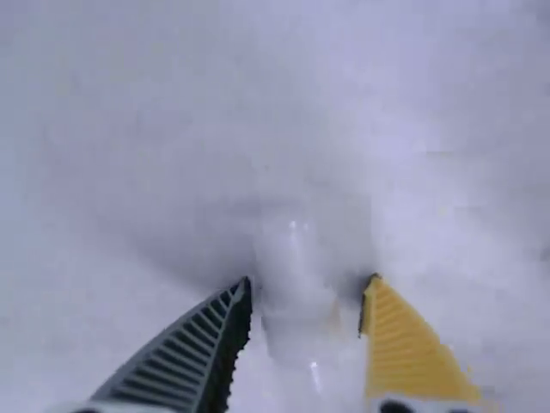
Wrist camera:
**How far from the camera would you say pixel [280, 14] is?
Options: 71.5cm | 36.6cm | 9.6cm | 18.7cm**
9.6cm

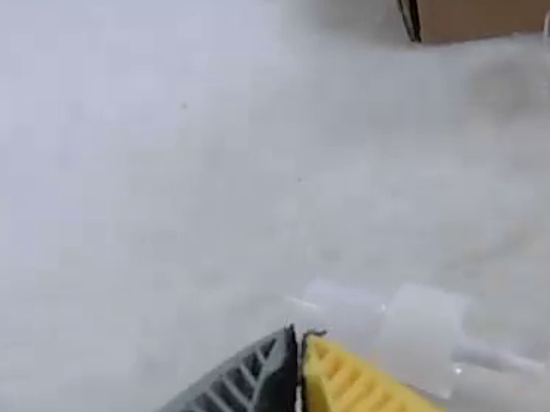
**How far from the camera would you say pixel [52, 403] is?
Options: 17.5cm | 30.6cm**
17.5cm

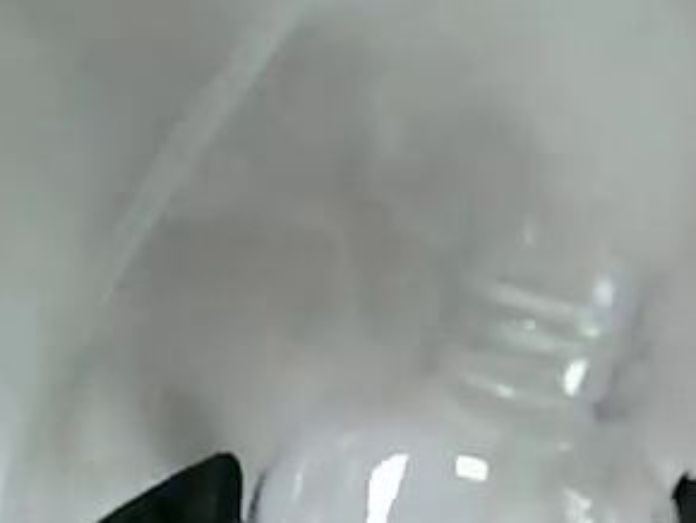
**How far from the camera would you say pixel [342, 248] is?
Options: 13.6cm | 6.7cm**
13.6cm

